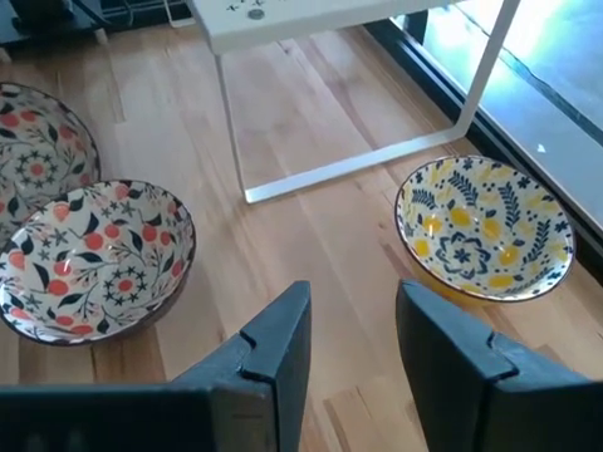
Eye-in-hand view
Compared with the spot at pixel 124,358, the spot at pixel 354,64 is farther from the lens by 0.194 m.
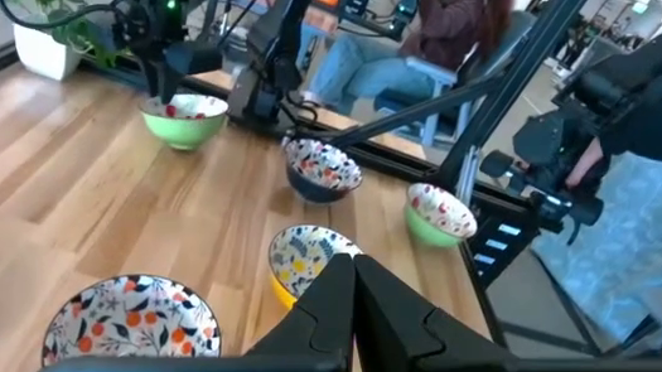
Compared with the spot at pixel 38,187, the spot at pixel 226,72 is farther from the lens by 0.402 m.
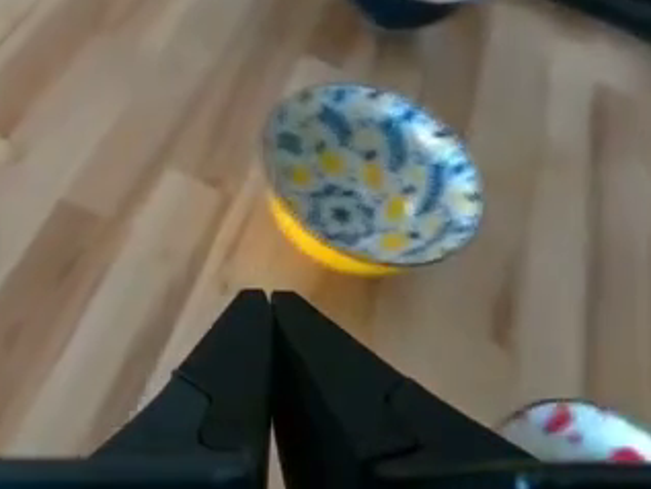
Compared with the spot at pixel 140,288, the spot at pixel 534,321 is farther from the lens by 0.081 m.
